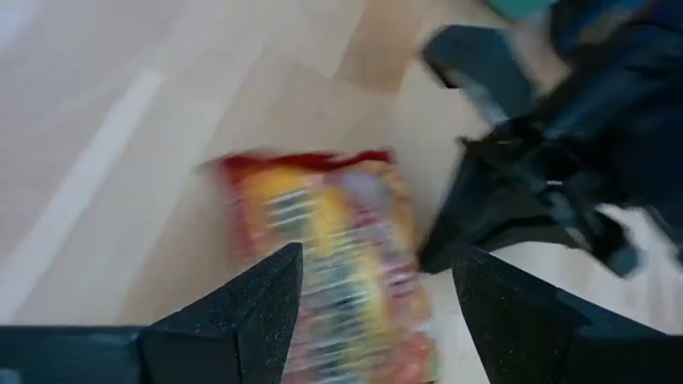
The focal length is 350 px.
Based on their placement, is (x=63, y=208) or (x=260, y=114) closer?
(x=63, y=208)

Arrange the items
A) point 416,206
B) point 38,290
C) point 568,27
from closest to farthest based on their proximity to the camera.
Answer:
point 38,290 → point 416,206 → point 568,27

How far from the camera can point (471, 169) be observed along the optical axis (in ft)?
0.630

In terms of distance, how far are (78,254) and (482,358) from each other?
161mm

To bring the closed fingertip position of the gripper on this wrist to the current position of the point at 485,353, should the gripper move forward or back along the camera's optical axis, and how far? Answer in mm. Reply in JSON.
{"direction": "back", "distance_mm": 23}

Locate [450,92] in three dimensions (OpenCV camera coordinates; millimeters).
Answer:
(83, -81, 270)

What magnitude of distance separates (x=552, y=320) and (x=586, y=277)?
302 mm

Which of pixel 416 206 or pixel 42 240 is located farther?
pixel 416 206

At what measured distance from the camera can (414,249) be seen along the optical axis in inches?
8.77

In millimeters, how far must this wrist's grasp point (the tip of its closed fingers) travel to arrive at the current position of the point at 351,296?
58

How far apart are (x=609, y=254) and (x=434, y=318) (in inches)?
4.19

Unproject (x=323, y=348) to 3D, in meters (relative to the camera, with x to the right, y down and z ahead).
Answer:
(-0.009, 0.069, 0.156)

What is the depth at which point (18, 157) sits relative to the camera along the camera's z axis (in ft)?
0.469

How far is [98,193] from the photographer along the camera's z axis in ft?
0.502

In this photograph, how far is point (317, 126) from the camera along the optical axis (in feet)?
0.691

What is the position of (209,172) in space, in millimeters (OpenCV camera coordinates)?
(-69, -12, 177)

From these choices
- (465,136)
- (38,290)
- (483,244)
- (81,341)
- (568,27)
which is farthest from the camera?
(568,27)

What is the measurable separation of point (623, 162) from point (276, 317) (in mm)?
159

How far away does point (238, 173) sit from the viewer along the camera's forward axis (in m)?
0.166

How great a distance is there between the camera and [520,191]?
17.6 cm

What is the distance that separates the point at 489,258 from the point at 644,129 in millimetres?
110

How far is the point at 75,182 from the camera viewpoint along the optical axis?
150 millimetres

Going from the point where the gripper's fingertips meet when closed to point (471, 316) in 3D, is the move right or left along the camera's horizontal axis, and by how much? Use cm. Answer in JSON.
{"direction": "right", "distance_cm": 2.4}

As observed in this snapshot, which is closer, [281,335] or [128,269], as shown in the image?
[281,335]

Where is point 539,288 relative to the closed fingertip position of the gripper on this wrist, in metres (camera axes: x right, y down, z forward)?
(0.032, 0.001, -0.036)

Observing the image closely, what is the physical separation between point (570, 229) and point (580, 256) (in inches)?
5.82

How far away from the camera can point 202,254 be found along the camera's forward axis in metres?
0.168
